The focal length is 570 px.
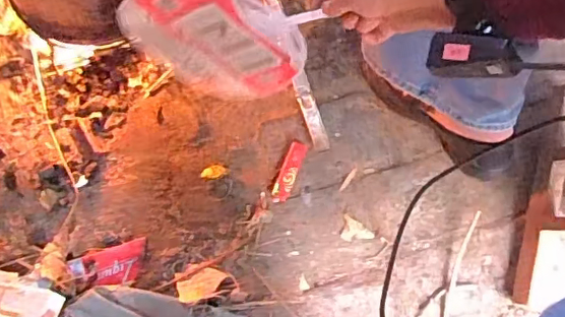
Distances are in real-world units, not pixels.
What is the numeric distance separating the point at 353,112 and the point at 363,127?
0.029m

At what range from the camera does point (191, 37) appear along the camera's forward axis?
688 mm

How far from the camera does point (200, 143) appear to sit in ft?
2.740

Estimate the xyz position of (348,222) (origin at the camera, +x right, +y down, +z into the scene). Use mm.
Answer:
(92, 89, 799)

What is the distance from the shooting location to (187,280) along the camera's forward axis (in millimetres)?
767

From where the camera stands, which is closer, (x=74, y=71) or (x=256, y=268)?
(x=256, y=268)

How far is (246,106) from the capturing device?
2.778 feet

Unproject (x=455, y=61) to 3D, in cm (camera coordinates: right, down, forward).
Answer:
(13.7, -7.7, 45.0)

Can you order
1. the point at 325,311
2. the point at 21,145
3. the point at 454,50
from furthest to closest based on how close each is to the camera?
1. the point at 21,145
2. the point at 325,311
3. the point at 454,50

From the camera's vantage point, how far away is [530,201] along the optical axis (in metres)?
0.762

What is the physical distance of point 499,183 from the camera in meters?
0.792

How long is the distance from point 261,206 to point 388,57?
0.892 ft

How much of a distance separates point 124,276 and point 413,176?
42.2 cm

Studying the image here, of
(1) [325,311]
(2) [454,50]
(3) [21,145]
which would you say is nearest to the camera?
(2) [454,50]

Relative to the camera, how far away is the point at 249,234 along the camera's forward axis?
0.794 m

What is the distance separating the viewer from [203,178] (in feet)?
2.682

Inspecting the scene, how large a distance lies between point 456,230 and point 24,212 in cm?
60.7

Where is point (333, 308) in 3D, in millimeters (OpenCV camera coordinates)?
(69, 200, 762)

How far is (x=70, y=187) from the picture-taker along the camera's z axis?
2.667 feet

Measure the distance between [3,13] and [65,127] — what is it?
210 mm

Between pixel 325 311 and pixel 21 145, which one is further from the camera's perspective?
pixel 21 145

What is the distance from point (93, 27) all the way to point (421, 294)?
567 mm
